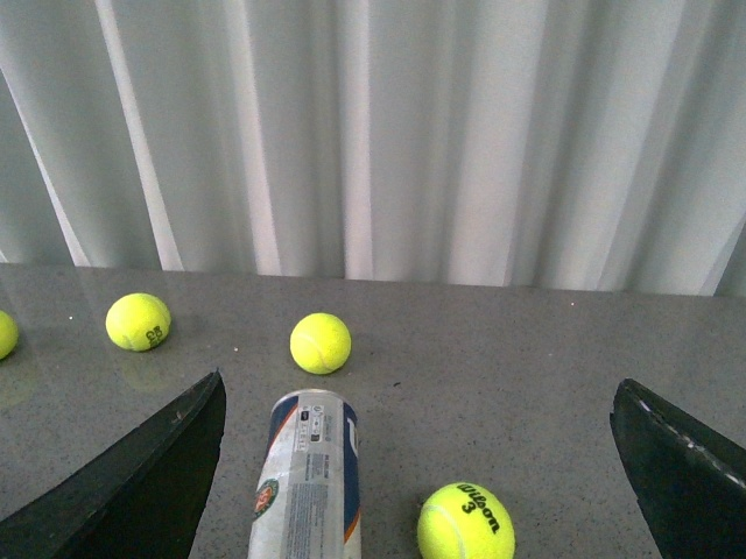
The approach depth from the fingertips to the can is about 12 cm.
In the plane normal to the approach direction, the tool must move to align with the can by 5 cm left and 21 cm down.
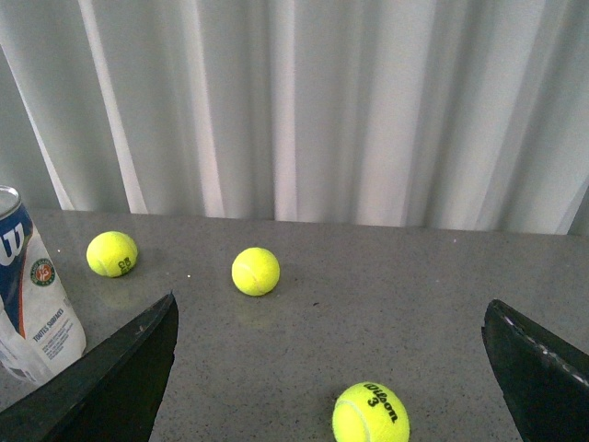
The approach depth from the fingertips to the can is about 18 cm.
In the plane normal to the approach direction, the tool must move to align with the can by 26 cm left and 20 cm down.
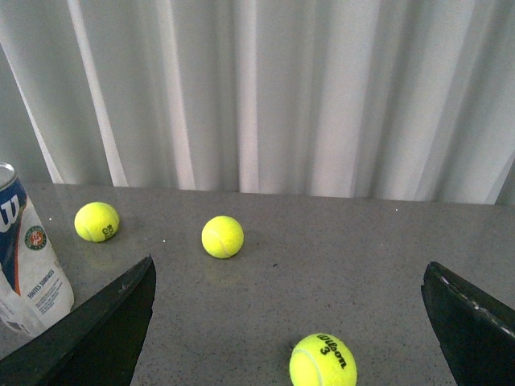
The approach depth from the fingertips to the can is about 18 cm.
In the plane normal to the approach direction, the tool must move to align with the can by 26 cm left and 21 cm down.
